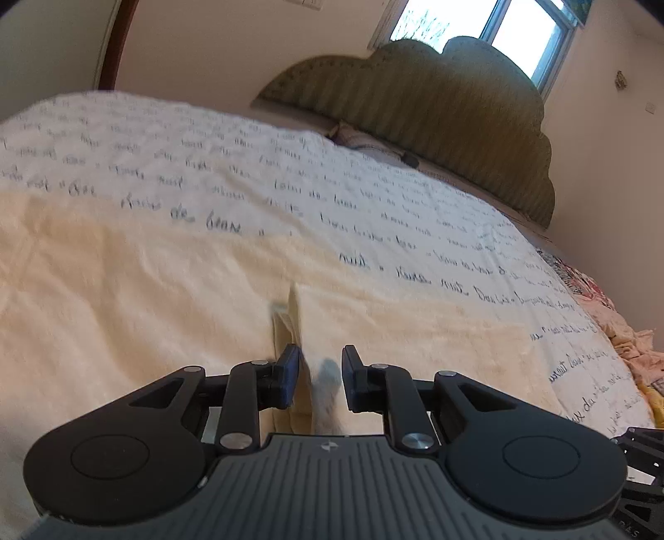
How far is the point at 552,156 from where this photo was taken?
1595 mm

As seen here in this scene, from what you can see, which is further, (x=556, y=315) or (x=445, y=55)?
(x=445, y=55)

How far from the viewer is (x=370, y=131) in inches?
54.56

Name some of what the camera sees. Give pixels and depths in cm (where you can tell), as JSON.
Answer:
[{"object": "green padded headboard", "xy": [436, 108], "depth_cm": 133.7}, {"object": "window", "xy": [515, 29]}, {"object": "pants", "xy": [145, 290], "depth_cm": 15.8}]

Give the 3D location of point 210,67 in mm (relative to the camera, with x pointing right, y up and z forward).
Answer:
(-533, 967, 1101)

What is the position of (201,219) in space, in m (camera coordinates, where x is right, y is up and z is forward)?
(-0.112, 0.054, 0.256)

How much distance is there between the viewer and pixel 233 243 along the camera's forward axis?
223 millimetres

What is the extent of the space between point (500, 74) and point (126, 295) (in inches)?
73.94

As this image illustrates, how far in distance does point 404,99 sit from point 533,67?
1.041 m

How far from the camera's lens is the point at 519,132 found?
57.14 inches

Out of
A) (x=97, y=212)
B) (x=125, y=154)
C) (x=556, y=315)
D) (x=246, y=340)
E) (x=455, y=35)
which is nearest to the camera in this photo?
(x=246, y=340)

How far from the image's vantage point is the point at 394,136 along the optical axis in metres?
1.418

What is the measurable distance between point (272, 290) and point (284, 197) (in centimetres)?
17.5

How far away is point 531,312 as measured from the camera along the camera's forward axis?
39.2 cm

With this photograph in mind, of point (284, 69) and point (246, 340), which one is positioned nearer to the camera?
point (246, 340)

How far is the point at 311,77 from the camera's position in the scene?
3.885 ft

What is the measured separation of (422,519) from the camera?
39mm

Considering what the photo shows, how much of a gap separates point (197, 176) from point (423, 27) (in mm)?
1557
